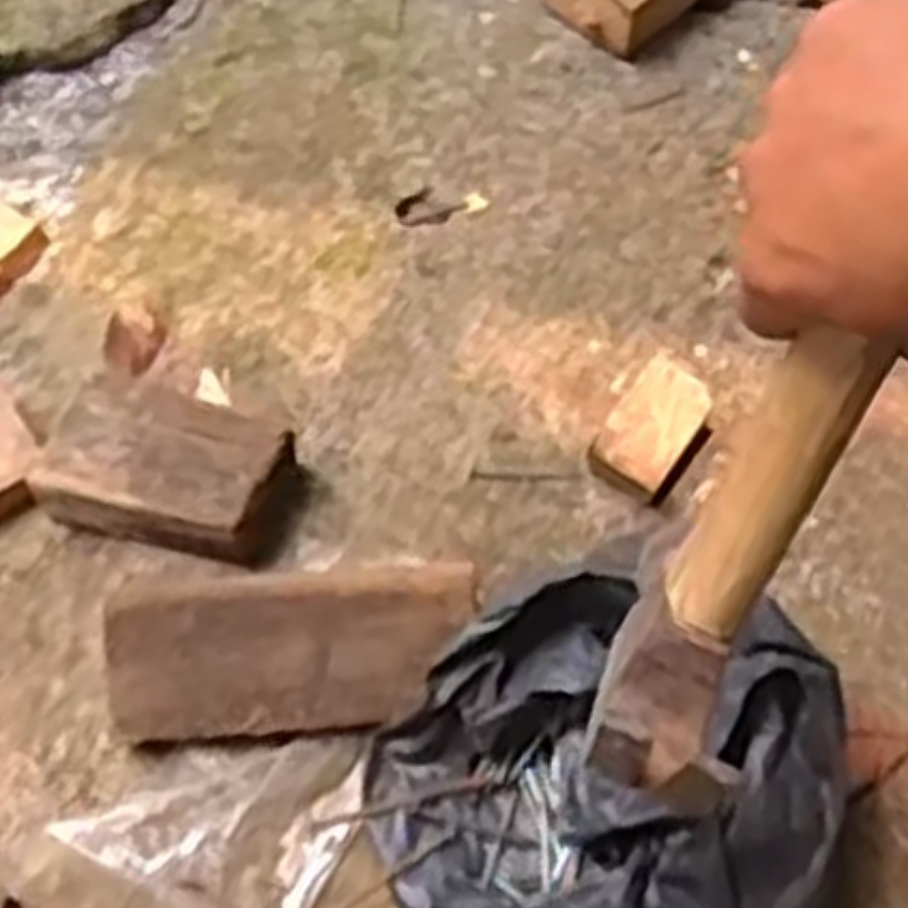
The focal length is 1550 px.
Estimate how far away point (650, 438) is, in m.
0.695
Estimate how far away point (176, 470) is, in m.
0.659
